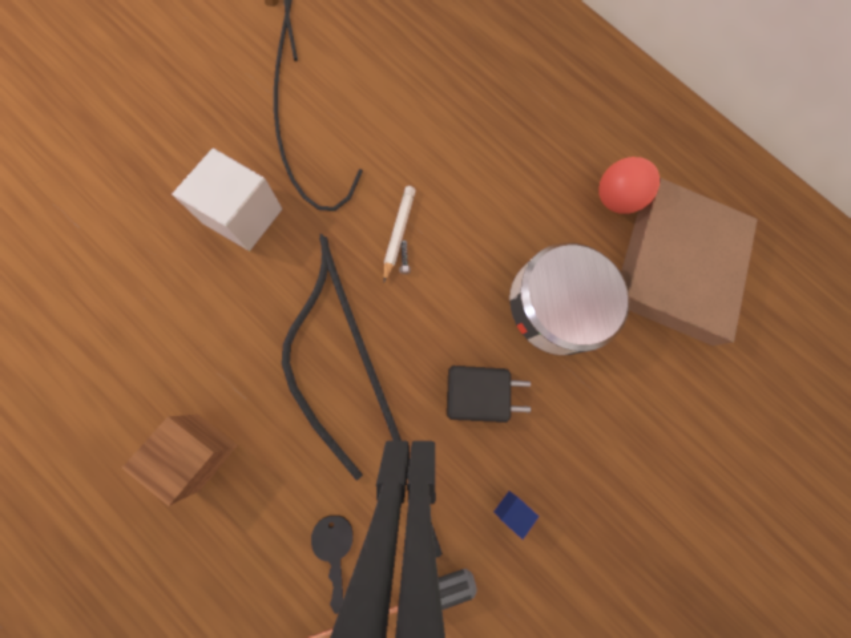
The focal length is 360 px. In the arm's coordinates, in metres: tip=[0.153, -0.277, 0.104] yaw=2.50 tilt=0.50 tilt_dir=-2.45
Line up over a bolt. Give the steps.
Bolt: pixel (404, 259)
Spot straight below the gripper: (400, 427)
Error right in the image ≈ 0.001 m
Error up in the image ≈ 0.131 m
Image right, in the arm's axes = (cos(yaw), sin(yaw)) = (cos(2.50), sin(2.50)) = (-0.801, 0.598)
Image up, in the arm's axes = (-sin(yaw), cos(yaw)) = (-0.598, -0.801)
Move = error right × image right + error up × image up = 0.001 × (-0.801, 0.598) + 0.131 × (-0.598, -0.801) = (-0.079, -0.104) m
Target = tip + move = (0.153, -0.277) + (-0.079, -0.104) = (0.074, -0.381) m
Length of the move = √((-0.079)² + (-0.104)²) = 0.131 m
Lined up already (within 0.02 m)? 0.131 ≥ 0.02, so no
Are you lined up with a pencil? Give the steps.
Pencil: pixel (398, 230)
Spot straight below the gripper: (400, 427)
Error right in the image ≈ -0.005 m
Error up in the image ≈ 0.155 m
Image right, in the arm's axes = (cos(yaw), sin(yaw)) = (cos(2.50), sin(2.50)) = (-0.801, 0.598)
Image up, in the arm's axes = (-sin(yaw), cos(yaw)) = (-0.598, -0.801)
Move = error right × image right + error up × image up = -0.005 × (-0.801, 0.598) + 0.155 × (-0.598, -0.801) = (-0.089, -0.127) m
Target = tip + move = (0.153, -0.277) + (-0.089, -0.127) = (0.064, -0.404) m
Length of the move = √((-0.089)² + (-0.127)²) = 0.155 m
Lined up (within 0.02 m)? 0.155 ≥ 0.02, so no
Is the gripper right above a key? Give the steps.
Key: pixel (333, 550)
Spot straight below the gripper: (400, 427)
Error right in the image ≈ -0.045 m
Error up in the image ≈ -0.080 m
Image right, in the arm's axes = (cos(yaw), sin(yaw)) = (cos(2.50), sin(2.50)) = (-0.801, 0.598)
Image up, in the arm's axes = (-sin(yaw), cos(yaw)) = (-0.598, -0.801)
Move = error right × image right + error up × image up = -0.045 × (-0.801, 0.598) + (-0.080) × (-0.598, -0.801) = (0.084, 0.037) m
Target = tip + move = (0.153, -0.277) + (0.084, 0.037) = (0.237, -0.240) m
Length of the move = √(0.084² + 0.037²) = 0.092 m
Lined up (within 0.02 m)? 0.092 ≥ 0.02, so no
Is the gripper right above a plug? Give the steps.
Plug: pixel (482, 394)
Spot straight below the gripper: (400, 427)
Error right in the image ≈ 0.058 m
Error up in the image ≈ 0.024 m
Image right, in the arm's axes = (cos(yaw), sin(yaw)) = (cos(2.50), sin(2.50)) = (-0.801, 0.598)
Image up, in the arm's axes = (-sin(yaw), cos(yaw)) = (-0.598, -0.801)
Move = error right × image right + error up × image up = 0.058 × (-0.801, 0.598) + 0.024 × (-0.598, -0.801) = (-0.061, 0.015) m
Target = tip + move = (0.153, -0.277) + (-0.061, 0.015) = (0.092, -0.262) m
Length of the move = √((-0.061)² + 0.015²) = 0.063 m
Lined up (within 0.02 m)? 0.063 ≥ 0.02, so no
